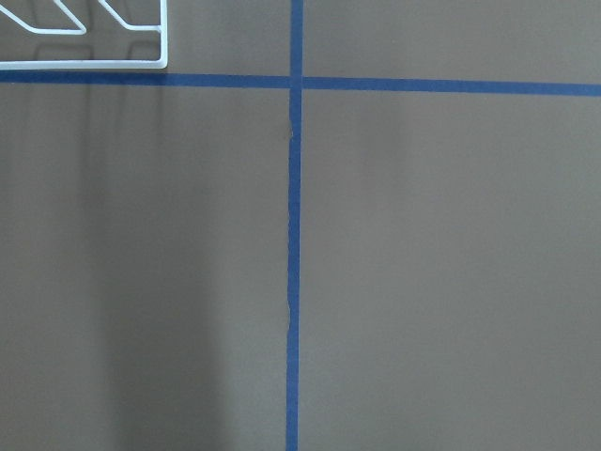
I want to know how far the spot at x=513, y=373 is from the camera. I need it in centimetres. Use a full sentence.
Relative to the camera, the spot at x=513, y=373 sits at a depth of 37.1cm.

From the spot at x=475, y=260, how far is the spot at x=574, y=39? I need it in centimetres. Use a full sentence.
The actual distance between the spot at x=475, y=260 and the spot at x=574, y=39 is close to 20.4cm.

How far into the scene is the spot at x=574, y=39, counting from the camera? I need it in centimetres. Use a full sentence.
The camera is separated from the spot at x=574, y=39 by 36.5cm.

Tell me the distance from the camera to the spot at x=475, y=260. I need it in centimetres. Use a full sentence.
Measured from the camera, the spot at x=475, y=260 is 36.6cm away.

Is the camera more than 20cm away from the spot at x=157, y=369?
Yep.

